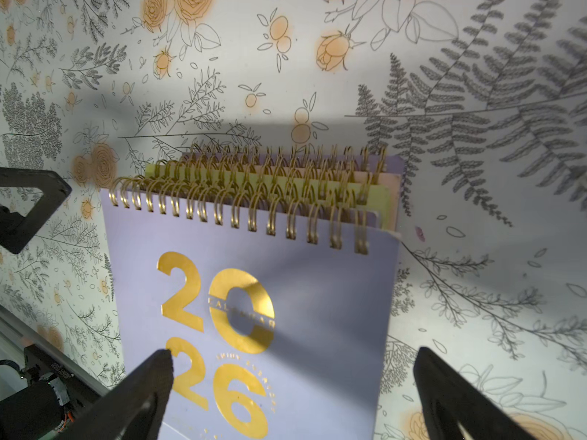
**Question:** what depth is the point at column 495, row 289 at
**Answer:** Approx. 4.8 inches

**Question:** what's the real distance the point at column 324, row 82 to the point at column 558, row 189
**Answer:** Approx. 4.8 inches

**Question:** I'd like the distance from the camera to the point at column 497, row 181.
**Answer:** Approx. 4.6 inches

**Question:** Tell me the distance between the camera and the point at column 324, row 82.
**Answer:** Approx. 5.7 inches

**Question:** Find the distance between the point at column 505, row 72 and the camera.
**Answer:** Approx. 4.4 inches

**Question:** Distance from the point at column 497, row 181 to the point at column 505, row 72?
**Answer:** Approx. 1.8 inches

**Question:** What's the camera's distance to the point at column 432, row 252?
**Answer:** Approx. 5.2 inches

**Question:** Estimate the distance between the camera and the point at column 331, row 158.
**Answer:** Approx. 5.8 inches

